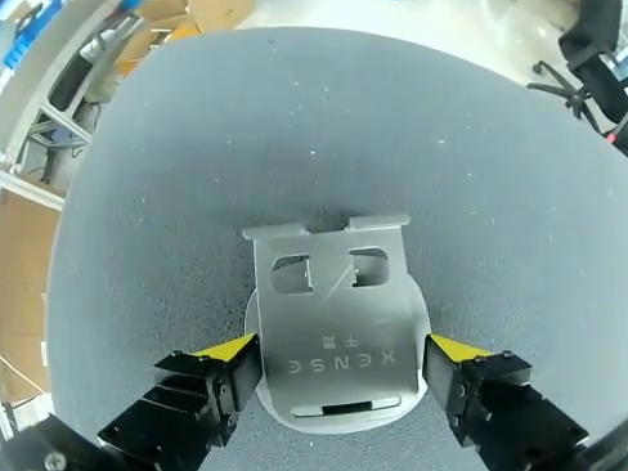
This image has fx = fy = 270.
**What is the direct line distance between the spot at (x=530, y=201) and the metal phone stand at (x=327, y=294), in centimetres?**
Approximately 13.2 cm

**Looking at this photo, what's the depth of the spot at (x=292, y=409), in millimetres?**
Approximately 91 mm

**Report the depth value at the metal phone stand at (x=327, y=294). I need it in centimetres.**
Approximately 10.1 cm

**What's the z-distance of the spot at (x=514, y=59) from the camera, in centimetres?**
Approximately 102.0 cm

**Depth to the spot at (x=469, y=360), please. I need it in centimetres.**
Approximately 6.6 cm

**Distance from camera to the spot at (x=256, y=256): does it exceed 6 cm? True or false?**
True

